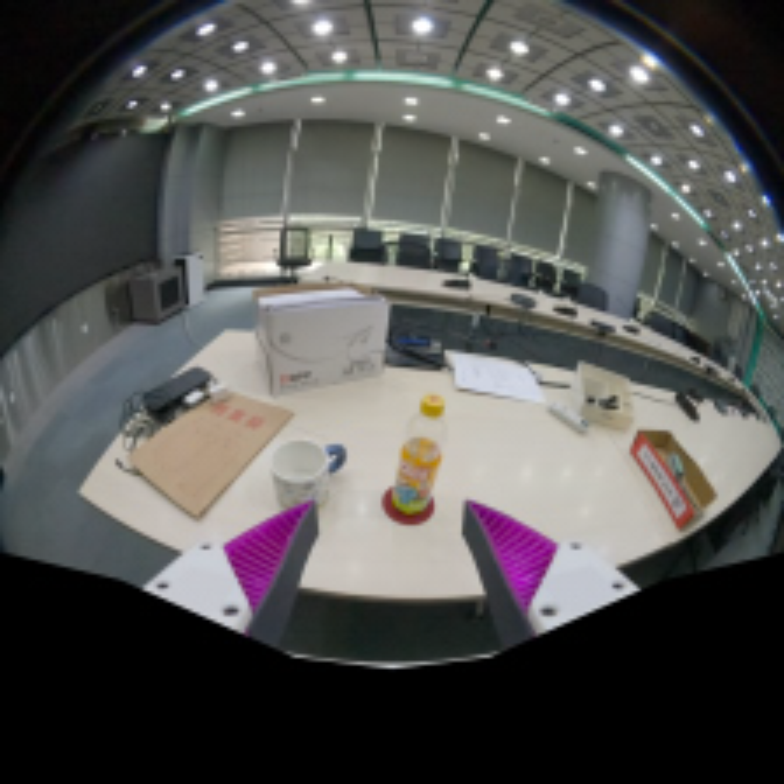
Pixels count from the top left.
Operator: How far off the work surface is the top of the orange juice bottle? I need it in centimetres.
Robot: It reaches 21.7 cm.
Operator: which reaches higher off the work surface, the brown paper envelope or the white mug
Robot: It's the white mug.
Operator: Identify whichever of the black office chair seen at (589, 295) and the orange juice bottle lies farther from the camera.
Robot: The black office chair, it's more distant.
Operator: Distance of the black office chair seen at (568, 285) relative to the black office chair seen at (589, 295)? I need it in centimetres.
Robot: Roughly 274.9 cm in a straight line.
